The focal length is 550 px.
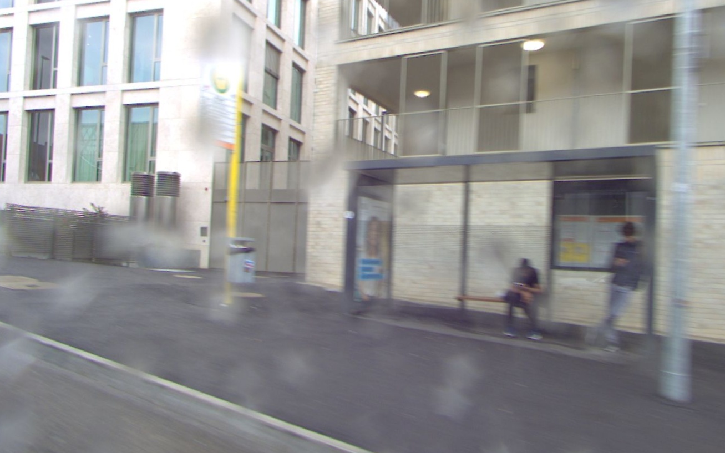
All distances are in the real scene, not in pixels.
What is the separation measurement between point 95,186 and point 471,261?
1809 centimetres

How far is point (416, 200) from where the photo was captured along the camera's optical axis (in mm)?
12208

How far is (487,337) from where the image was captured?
324 inches

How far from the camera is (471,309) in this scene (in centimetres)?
1127

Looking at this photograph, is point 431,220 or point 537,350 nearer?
point 537,350

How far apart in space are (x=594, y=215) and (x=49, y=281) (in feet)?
30.0

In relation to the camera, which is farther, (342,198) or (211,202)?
(211,202)

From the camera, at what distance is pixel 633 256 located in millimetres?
7626

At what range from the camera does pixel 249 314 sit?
8.16 m

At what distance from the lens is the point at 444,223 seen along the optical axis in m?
11.9

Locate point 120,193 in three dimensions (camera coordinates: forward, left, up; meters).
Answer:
(22.81, 10.05, 1.31)

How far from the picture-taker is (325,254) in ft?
43.6

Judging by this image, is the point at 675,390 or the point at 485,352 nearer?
the point at 675,390

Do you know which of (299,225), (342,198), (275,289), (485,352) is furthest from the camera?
(299,225)

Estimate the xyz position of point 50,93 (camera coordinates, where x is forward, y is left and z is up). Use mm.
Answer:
(24399, 13748, 5626)

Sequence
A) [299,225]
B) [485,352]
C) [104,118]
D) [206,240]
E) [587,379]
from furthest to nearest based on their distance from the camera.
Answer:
[104,118], [206,240], [299,225], [485,352], [587,379]

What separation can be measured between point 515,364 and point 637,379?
1.34 metres

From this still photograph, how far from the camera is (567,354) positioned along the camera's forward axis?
23.7 ft

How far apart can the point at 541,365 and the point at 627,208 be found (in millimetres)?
3368

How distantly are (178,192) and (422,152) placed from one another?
12091mm

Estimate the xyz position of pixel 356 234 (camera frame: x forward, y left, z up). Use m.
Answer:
(9.10, 0.10, -0.14)

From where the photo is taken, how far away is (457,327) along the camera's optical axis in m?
8.87

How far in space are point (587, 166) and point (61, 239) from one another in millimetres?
13200
